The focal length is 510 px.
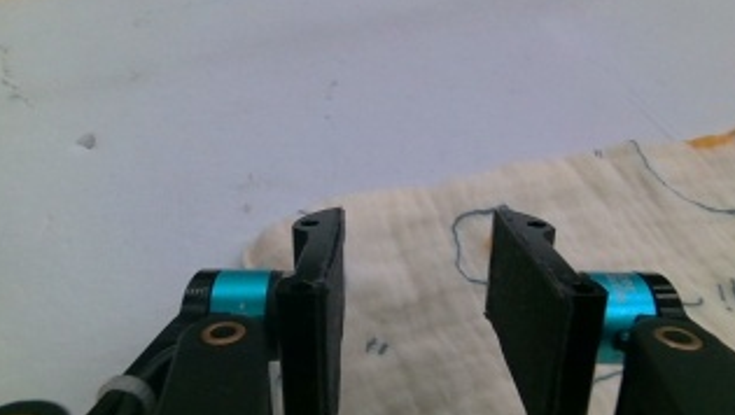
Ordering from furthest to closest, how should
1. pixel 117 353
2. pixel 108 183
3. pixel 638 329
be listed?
pixel 108 183, pixel 117 353, pixel 638 329

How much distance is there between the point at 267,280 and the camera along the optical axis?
0.080 m

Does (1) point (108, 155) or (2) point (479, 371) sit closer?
(2) point (479, 371)

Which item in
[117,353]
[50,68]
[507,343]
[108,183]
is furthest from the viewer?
[50,68]

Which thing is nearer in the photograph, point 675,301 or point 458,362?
point 675,301

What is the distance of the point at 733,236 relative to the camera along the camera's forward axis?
157 mm

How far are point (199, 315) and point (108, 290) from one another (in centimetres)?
6.8

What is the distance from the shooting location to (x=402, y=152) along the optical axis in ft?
0.552

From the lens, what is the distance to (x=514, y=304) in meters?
0.093

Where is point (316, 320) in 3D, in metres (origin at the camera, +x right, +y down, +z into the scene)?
(-0.007, 0.016, 0.073)

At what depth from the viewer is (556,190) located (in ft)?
0.536

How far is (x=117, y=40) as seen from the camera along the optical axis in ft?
0.635

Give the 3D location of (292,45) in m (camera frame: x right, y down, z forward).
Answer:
(-0.029, -0.063, 0.199)

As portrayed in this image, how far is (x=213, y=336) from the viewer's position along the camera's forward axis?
0.069 metres

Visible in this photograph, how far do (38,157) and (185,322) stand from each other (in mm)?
114

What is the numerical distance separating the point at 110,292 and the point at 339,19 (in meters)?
0.141

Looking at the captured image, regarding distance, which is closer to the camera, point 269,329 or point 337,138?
point 269,329

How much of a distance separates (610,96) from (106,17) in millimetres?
200

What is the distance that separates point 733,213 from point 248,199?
15.5 centimetres

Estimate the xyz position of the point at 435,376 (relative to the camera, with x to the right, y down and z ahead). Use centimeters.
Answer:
(1.7, 4.2, 12.3)

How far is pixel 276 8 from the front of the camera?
214 mm

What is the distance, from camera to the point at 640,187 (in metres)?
0.167

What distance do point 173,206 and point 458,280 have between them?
0.280 ft
